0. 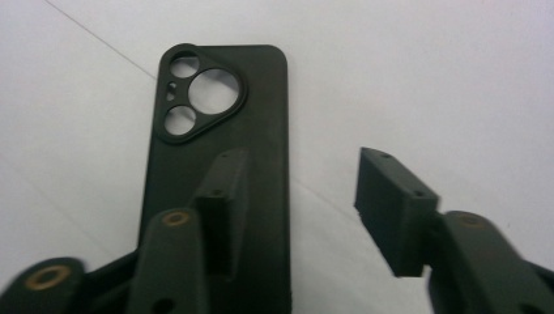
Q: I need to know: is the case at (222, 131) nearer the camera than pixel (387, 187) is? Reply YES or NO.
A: NO
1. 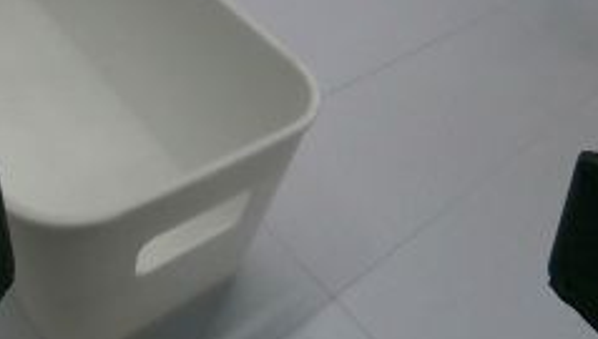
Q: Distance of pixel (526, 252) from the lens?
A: From where the picture was taken, pixel (526, 252) is about 27.7 centimetres away.
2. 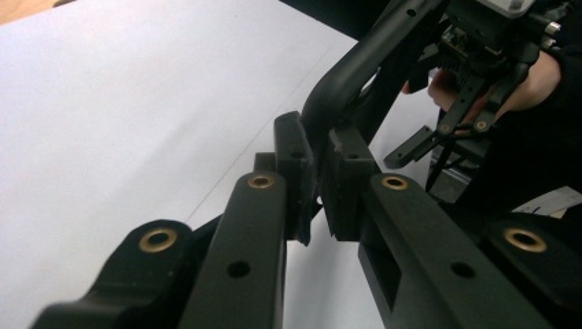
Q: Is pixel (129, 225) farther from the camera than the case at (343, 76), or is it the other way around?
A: As for pixel (129, 225) and the case at (343, 76), the farther away is pixel (129, 225).
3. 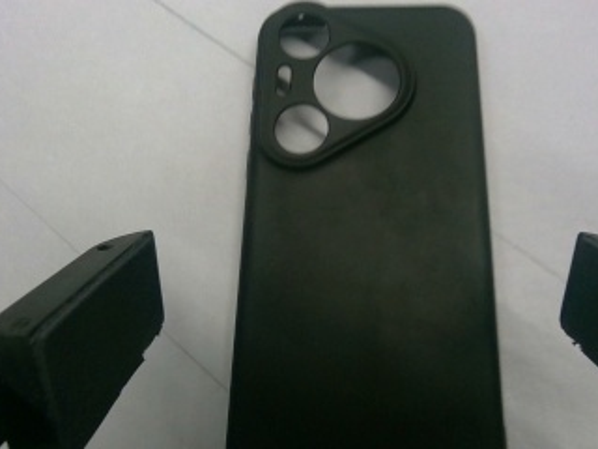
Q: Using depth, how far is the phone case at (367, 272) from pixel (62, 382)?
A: The segment joining the phone case at (367, 272) and pixel (62, 382) has a length of 8.3 centimetres.
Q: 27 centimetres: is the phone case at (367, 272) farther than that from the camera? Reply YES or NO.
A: NO
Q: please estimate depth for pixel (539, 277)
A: The estimated depth of pixel (539, 277) from the camera is 12.6 centimetres.
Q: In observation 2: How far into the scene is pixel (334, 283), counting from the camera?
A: The camera sees pixel (334, 283) at a depth of 25.6 centimetres.
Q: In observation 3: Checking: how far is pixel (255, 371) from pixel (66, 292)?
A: In the real scene, pixel (255, 371) and pixel (66, 292) are separated by 6.6 centimetres, point to point.
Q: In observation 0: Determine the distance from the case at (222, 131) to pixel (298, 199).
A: The case at (222, 131) and pixel (298, 199) are 5.7 centimetres apart.
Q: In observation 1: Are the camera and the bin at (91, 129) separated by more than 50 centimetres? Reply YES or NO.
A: NO
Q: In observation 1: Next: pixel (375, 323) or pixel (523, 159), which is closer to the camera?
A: For pixel (375, 323) versus pixel (523, 159), closer to the camera is pixel (375, 323).
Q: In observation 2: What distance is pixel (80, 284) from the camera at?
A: Pixel (80, 284) is at a depth of 20.6 centimetres.
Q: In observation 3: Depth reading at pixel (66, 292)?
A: The distance between the lens and pixel (66, 292) is 6.8 centimetres.
